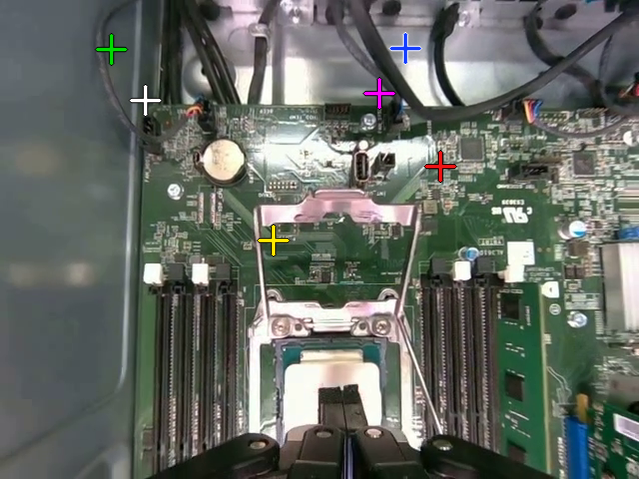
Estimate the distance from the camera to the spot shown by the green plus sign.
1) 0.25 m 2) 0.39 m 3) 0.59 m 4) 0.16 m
4)
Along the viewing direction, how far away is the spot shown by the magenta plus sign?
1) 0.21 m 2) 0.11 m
1)
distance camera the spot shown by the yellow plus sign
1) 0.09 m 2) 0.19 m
2)
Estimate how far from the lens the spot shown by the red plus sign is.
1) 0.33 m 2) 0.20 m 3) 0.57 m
2)
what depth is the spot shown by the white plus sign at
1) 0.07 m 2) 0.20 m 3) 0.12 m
2)
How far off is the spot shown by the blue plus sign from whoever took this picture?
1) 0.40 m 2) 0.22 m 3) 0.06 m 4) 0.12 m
2)
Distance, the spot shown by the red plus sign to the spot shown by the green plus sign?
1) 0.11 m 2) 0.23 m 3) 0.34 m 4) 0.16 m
4)
